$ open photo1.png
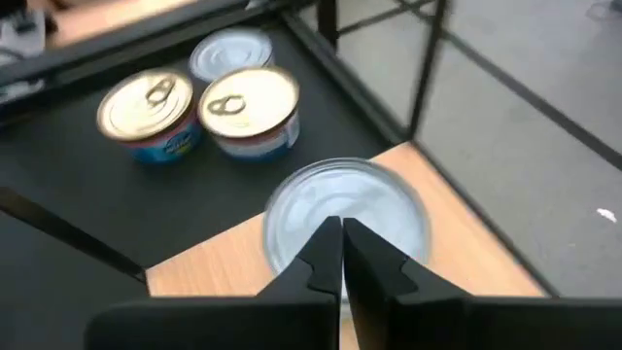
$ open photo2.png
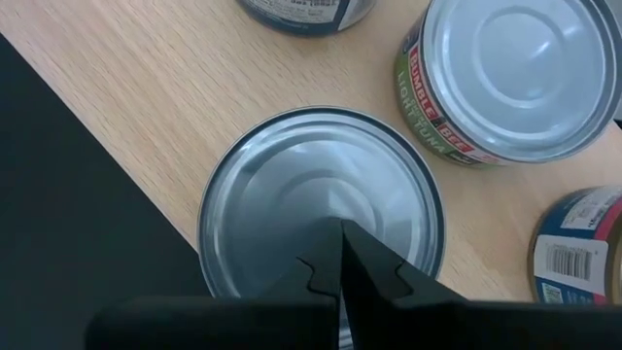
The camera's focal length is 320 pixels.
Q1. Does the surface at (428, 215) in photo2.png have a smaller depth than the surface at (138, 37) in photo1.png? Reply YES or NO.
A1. YES

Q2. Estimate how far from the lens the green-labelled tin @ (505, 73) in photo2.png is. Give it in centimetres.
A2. 10.9

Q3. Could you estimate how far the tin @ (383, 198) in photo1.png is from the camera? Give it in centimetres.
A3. 17.0

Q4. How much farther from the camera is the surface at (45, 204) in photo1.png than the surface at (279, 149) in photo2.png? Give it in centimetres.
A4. 18.3

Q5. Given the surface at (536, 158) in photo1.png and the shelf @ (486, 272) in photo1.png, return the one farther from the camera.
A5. surface at (536, 158) in photo1.png

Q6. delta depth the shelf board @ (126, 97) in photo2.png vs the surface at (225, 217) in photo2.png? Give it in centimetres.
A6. 3.1

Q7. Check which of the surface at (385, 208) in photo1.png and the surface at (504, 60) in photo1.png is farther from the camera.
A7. surface at (504, 60) in photo1.png

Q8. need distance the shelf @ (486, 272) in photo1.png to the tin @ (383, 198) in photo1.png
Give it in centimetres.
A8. 7.3

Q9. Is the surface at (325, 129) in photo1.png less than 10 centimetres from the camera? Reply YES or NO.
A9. NO

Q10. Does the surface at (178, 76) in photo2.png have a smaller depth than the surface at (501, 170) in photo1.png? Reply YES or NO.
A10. YES

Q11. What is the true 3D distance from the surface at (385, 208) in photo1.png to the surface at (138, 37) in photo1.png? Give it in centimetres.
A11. 36.7

